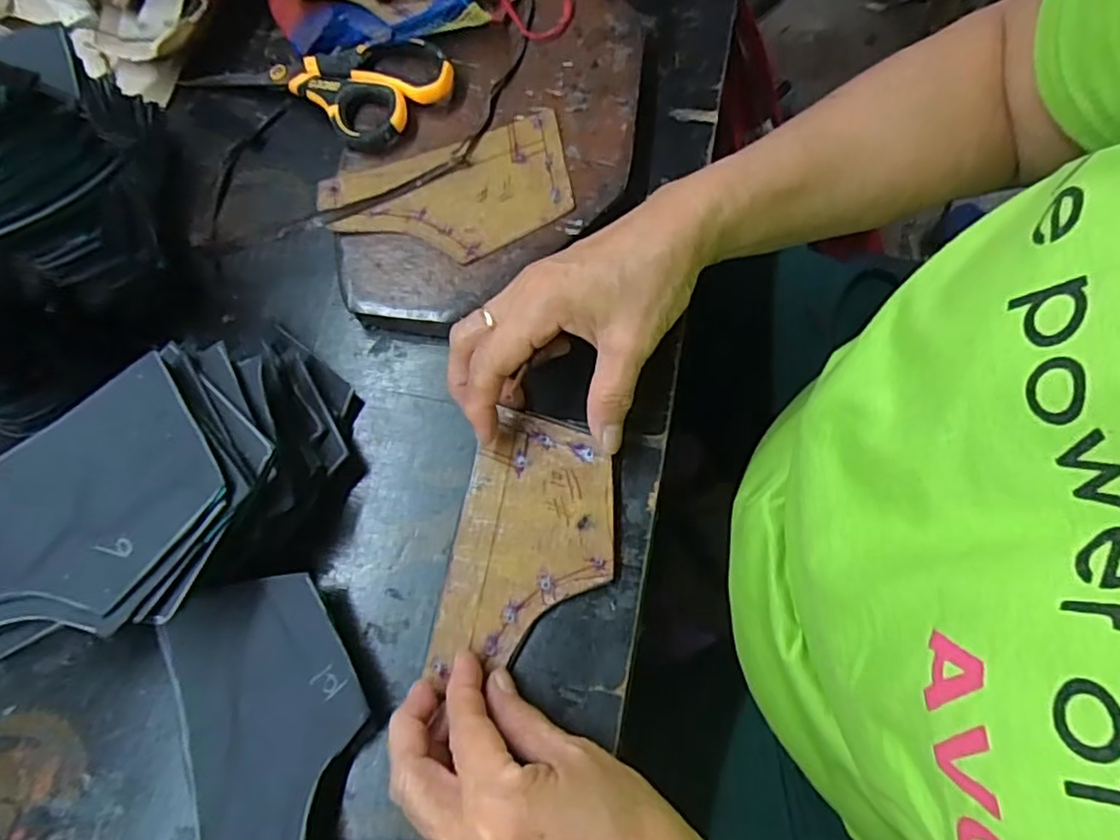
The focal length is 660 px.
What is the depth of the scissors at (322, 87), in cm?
43.7
